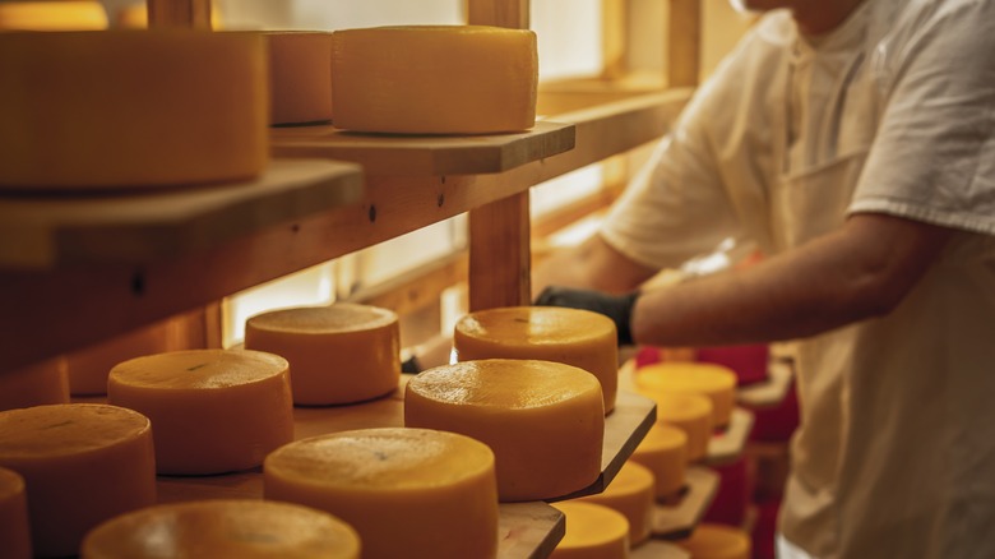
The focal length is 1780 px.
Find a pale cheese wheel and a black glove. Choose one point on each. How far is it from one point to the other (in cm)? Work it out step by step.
Pale cheese wheel: at (517, 420), depth ≈ 157.9 cm
Black glove: at (595, 304), depth ≈ 231.0 cm
Offset in the image plane ≈ 14.3 cm
Depth offset = 231.0 - 157.9 = 73.1 cm
Total distance = √(offset in the image plane² + depth offset²) = √(14.3² + 73.1²) = 74.5 cm
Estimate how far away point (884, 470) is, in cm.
256.3
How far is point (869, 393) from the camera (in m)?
2.588
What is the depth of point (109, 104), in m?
1.183
